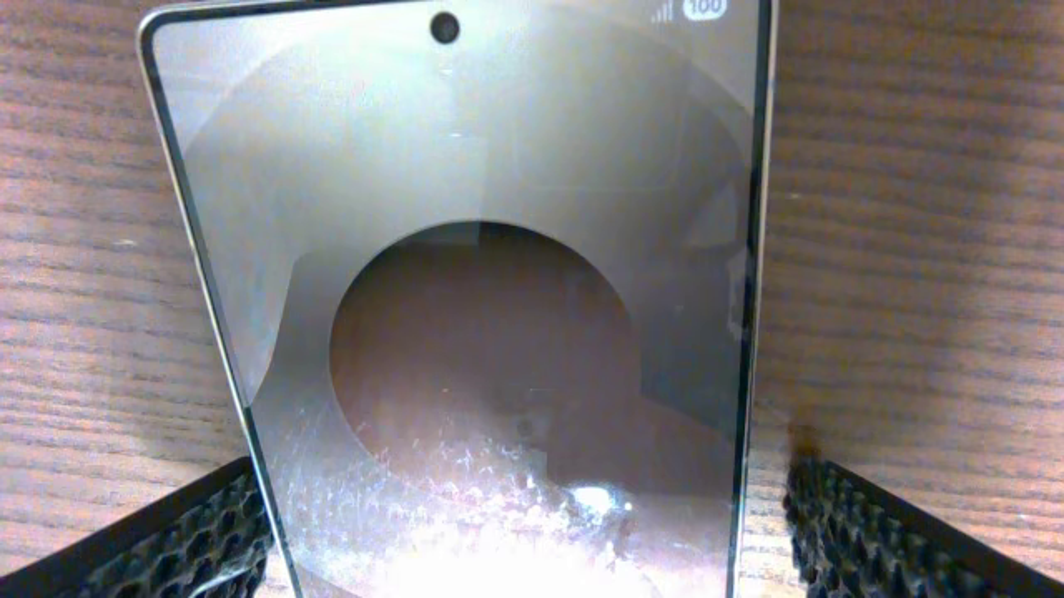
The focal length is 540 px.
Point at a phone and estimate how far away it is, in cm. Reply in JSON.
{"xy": [471, 166], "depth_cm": 7.3}
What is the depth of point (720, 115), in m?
0.072
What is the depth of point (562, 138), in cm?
7.3
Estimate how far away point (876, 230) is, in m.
0.078
